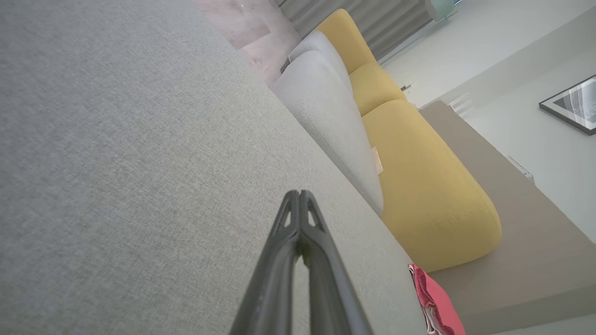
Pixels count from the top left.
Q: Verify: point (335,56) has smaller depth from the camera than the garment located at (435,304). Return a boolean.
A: false
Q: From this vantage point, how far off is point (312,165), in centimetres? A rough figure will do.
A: 38 cm from the camera.
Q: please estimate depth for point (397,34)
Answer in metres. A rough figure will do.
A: Looks like 3.25 m.
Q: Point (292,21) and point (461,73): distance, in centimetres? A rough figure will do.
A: Looks like 247 cm.
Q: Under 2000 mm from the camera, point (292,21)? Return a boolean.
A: false
